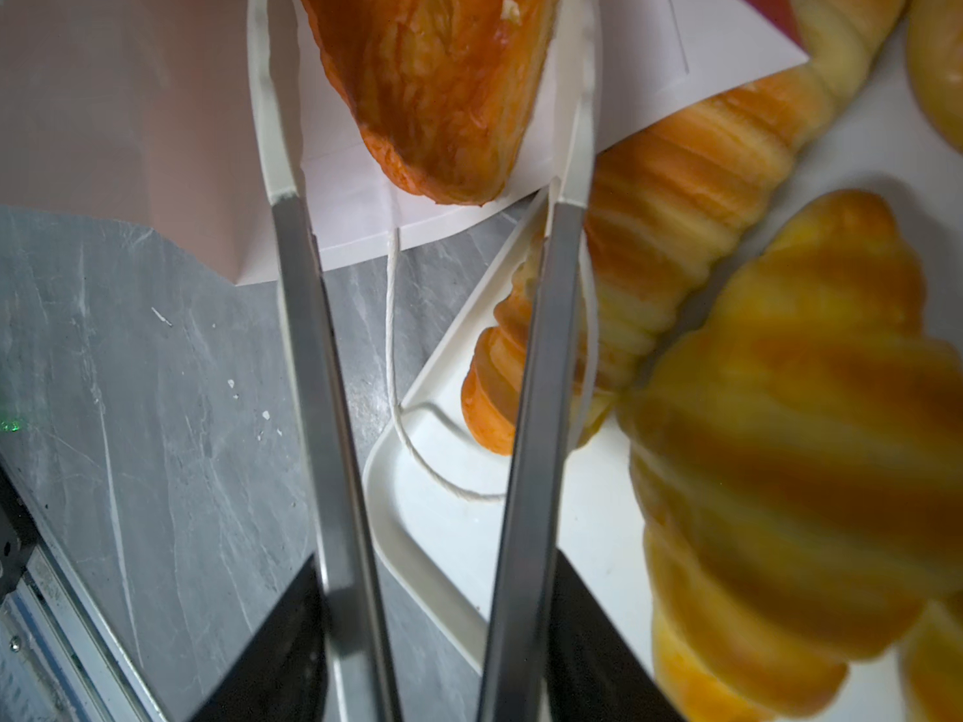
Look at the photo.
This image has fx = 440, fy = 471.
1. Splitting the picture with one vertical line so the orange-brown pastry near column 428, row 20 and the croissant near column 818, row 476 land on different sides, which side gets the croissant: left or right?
right
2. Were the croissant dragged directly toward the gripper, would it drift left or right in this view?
left
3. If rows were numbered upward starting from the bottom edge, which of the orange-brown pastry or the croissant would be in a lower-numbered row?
the croissant
